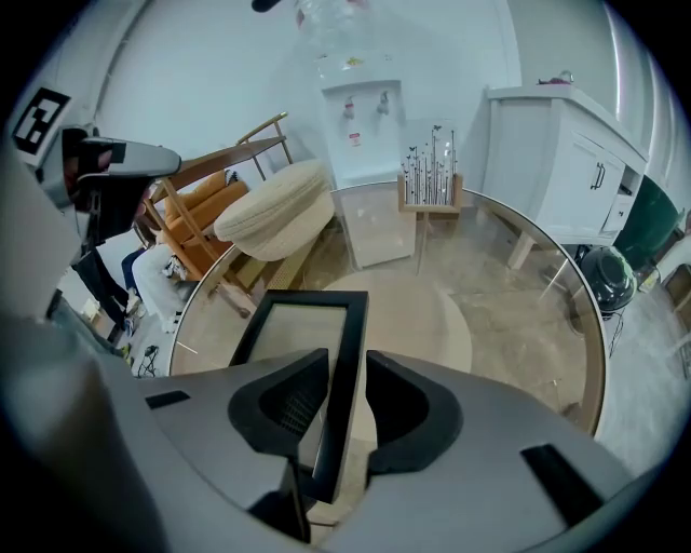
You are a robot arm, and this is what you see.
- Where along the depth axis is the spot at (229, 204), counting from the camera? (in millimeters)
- That's 903 mm.
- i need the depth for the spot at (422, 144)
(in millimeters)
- Somewhere near 204 mm.
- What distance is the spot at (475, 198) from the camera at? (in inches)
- I'd estimate 10.9 in.
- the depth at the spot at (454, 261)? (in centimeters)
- Somewhere near 37.4 cm.
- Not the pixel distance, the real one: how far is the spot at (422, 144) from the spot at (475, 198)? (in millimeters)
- Close to 176 mm.
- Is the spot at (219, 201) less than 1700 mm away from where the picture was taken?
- yes
